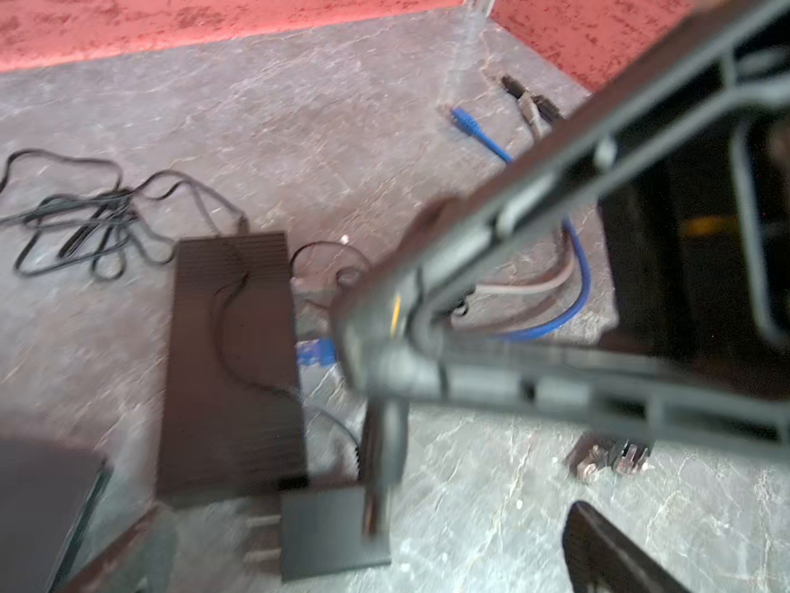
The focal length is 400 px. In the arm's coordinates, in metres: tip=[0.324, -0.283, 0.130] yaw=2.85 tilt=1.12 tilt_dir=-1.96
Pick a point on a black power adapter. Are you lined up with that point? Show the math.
Black power adapter: pixel (333, 530)
Going straight down, the gripper lands at: (323, 570)
Offset right in the picture ≈ 0.003 m
Offset up in the picture ≈ 0.014 m
Picture right, in the arm's axes = (cos(yaw), sin(yaw)) = (cos(2.85), sin(2.85)) = (-0.958, 0.287)
Picture up, in the arm's axes = (-sin(yaw), cos(yaw)) = (-0.287, -0.958)
Move = offset right · picture right + offset up · picture up = 0.003 · (-0.958, 0.287) + 0.014 · (-0.287, -0.958) = (-0.007, -0.013) m
Goal = tip + move = (0.324, -0.283) + (-0.007, -0.013) = (0.317, -0.296) m
Length of the move = √((-0.007)² + (-0.013)²) = 0.015 m
Lined up (within 0.02 m)? 0.015 < 0.02, so yes
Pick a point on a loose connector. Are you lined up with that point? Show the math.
Loose connector: pixel (608, 457)
Going straight down, the gripper lands at: (323, 570)
Offset right in the picture ≈ 0.171 m
Offset up in the picture ≈ 0.056 m
Picture right, in the arm's axes = (cos(yaw), sin(yaw)) = (cos(2.85), sin(2.85)) = (-0.958, 0.287)
Picture up, in the arm's axes = (-sin(yaw), cos(yaw)) = (-0.287, -0.958)
Move = offset right · picture right + offset up · picture up = 0.171 · (-0.958, 0.287) + 0.056 · (-0.287, -0.958) = (-0.180, -0.005) m
Goal = tip + move = (0.324, -0.283) + (-0.180, -0.005) = (0.144, -0.288) m
Length of the move = √((-0.180)² + (-0.005)²) = 0.180 m
Lined up (within 0.02 m)? 0.180 ≥ 0.02, so no
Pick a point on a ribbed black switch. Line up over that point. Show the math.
Ribbed black switch: pixel (230, 366)
Going straight down, the gripper lands at: (323, 570)
Offset right in the picture ≈ -0.054 m
Offset up in the picture ≈ 0.083 m
Picture right, in the arm's axes = (cos(yaw), sin(yaw)) = (cos(2.85), sin(2.85)) = (-0.958, 0.287)
Picture up, in the arm's axes = (-sin(yaw), cos(yaw)) = (-0.287, -0.958)
Move = offset right · picture right + offset up · picture up = -0.054 · (-0.958, 0.287) + 0.083 · (-0.287, -0.958) = (0.028, -0.095) m
Goal = tip + move = (0.324, -0.283) + (0.028, -0.095) = (0.352, -0.378) m
Length of the move = √(0.028² + (-0.095)²) = 0.099 m
Lined up to begin with (within 0.02 m)? 0.099 ≥ 0.02, so no
